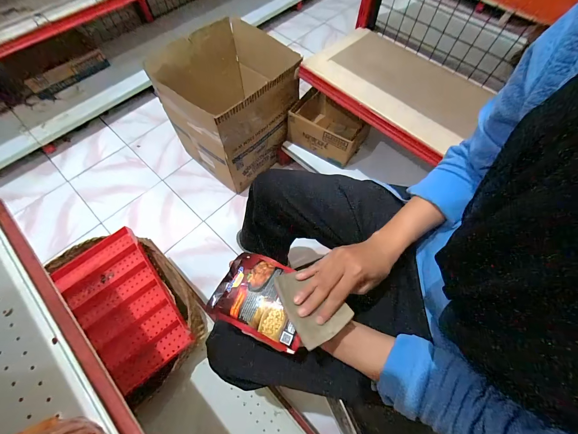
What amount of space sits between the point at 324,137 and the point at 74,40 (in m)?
1.238

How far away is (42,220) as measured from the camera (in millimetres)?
1042

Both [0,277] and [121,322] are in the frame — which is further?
[121,322]

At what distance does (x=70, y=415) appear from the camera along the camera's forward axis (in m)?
0.317

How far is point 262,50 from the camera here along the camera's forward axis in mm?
1062

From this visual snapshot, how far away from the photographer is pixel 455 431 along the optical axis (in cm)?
28.5

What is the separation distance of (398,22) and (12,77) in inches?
64.35

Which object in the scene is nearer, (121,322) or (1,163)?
(121,322)

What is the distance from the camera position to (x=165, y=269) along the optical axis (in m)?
0.734

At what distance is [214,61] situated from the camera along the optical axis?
1.020 m

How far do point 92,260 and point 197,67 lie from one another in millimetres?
815

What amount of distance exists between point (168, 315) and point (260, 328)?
0.408 meters

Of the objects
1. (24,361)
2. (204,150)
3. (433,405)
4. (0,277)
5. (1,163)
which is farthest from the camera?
(1,163)

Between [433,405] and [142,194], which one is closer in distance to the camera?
[433,405]

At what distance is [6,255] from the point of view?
0.402m

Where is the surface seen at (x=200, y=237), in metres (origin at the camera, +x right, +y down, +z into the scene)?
(-0.355, 0.083, 1.020)

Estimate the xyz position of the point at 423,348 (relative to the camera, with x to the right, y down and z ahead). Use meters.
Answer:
(0.183, 0.178, 0.344)

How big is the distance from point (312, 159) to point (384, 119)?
36.5cm

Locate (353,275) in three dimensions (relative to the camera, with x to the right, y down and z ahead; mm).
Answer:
(81, 74, 320)

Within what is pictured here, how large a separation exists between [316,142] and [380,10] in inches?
20.80

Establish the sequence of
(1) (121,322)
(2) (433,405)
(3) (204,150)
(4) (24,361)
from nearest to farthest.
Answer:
(2) (433,405) < (4) (24,361) < (1) (121,322) < (3) (204,150)

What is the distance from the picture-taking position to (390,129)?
2.453ft

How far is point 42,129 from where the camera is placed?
45.90 inches
